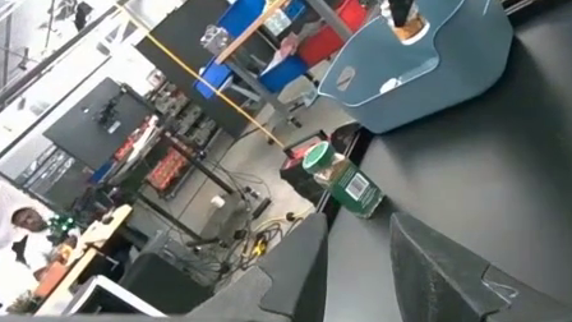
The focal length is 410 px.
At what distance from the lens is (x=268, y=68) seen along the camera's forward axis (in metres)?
3.90

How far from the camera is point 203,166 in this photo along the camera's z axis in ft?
12.50

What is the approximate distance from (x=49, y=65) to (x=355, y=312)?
539.4cm

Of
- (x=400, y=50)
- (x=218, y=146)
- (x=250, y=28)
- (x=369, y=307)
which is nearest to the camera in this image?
(x=369, y=307)

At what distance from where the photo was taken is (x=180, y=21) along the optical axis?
14.821 feet

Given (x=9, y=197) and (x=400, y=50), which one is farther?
(x=9, y=197)

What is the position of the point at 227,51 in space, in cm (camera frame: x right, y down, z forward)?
(-49.2, -94.1, 360.8)

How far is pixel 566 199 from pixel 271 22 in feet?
13.72

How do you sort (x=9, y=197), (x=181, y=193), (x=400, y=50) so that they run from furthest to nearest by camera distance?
1. (x=181, y=193)
2. (x=9, y=197)
3. (x=400, y=50)

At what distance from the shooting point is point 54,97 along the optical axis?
4.88 m

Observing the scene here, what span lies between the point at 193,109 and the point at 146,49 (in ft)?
2.90

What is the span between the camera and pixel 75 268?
2780mm

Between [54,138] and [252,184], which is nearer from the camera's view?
[54,138]

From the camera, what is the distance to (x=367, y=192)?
527 millimetres

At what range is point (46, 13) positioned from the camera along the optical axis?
508.9cm

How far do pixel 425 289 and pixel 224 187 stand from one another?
12.466ft

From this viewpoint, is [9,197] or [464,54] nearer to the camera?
[464,54]

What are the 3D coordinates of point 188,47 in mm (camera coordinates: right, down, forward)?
(-1044, -1222, 4556)

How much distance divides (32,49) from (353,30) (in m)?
3.94

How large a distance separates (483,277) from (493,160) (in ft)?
1.32

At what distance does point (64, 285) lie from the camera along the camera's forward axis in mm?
2688

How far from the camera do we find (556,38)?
475 millimetres

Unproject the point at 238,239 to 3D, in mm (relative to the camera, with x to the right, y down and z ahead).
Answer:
(-386, 646, 3465)
